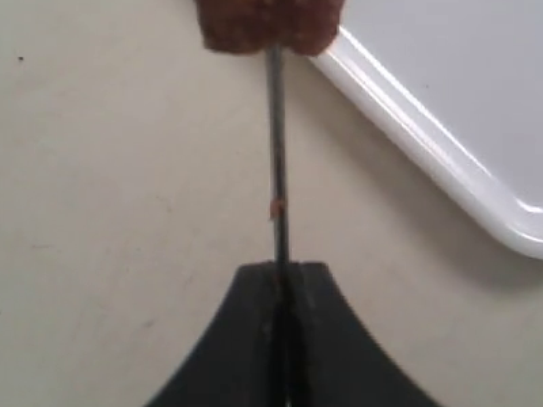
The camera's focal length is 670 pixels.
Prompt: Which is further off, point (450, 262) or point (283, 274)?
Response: Probably point (450, 262).

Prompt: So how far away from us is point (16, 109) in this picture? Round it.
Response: I'd say 9 inches.

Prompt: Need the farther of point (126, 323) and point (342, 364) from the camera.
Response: That's point (126, 323).

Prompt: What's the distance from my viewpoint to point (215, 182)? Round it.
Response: Looks like 9 inches.

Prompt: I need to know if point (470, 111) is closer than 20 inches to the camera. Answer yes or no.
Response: Yes

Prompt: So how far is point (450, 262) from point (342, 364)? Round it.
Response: It comes to 6 inches.

